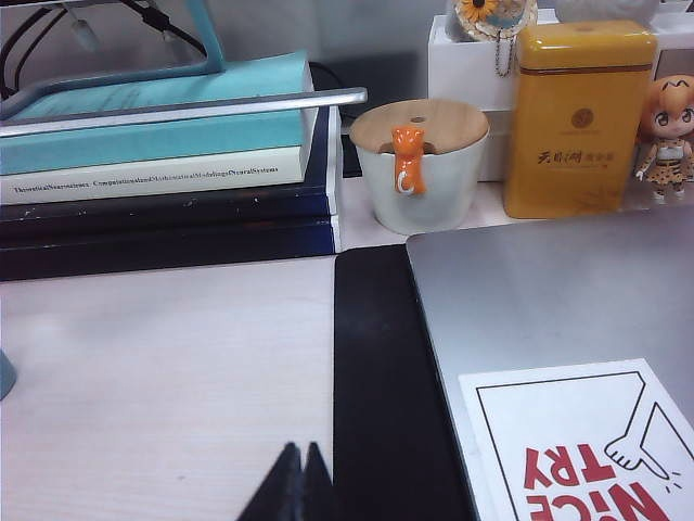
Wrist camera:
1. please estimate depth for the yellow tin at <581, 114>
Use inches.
approx. 13.1 inches
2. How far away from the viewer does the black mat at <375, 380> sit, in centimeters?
approx. 27.9 centimeters
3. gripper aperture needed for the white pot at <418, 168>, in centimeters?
approx. 8.8 centimeters
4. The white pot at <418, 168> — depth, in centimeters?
approx. 33.8 centimeters
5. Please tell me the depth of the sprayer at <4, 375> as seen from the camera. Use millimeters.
approx. 294 millimeters
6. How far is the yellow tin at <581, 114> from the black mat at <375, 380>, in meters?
approx. 0.223 meters
